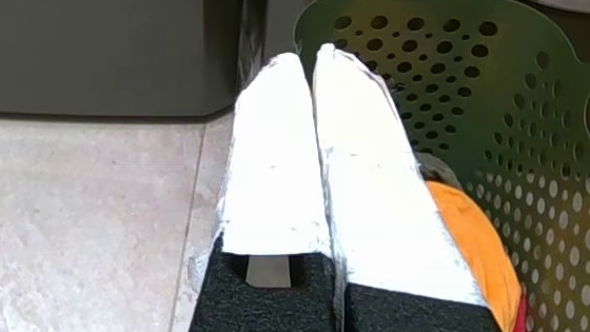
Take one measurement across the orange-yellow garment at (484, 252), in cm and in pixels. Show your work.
Real span ~ 14.6 cm
Opposite edges: (449, 187), (517, 314)
Span in the image = sqrt((517 - 449)**2 + (314 - 187)**2) = 144 px
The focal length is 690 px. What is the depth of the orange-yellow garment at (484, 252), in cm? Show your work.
Distance = focal length * real span / span in the image = 690 * 14.6 / 144 = 70.0 cm
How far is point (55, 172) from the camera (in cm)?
90.7
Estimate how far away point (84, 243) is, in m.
0.84
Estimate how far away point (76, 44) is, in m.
0.85
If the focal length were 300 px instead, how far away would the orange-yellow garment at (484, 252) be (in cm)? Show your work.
Distance = focal length * real span / span in the image = 300 * 14.6 / 144 = 30.4 cm
